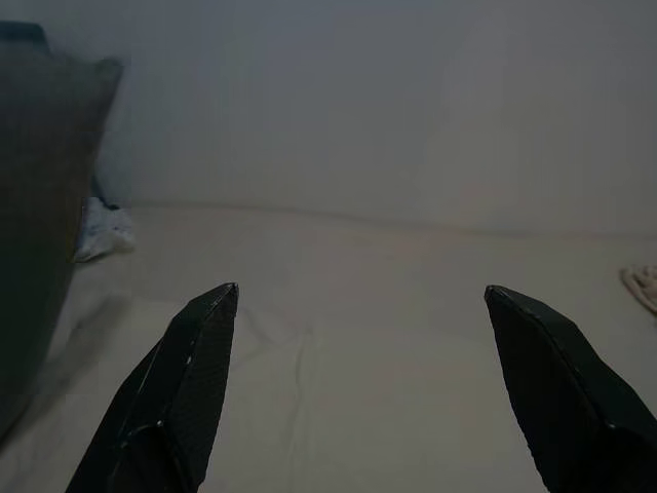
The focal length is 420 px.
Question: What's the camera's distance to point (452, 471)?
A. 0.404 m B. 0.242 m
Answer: A. 0.404 m

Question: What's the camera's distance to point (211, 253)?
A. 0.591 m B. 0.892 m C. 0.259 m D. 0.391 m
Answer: B. 0.892 m

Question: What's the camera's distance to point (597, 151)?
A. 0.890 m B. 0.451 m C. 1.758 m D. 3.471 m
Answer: A. 0.890 m

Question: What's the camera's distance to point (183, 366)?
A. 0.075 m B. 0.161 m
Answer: A. 0.075 m

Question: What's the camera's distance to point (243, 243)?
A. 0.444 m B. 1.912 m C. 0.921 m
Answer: C. 0.921 m

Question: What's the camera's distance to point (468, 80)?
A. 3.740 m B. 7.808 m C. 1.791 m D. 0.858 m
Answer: D. 0.858 m

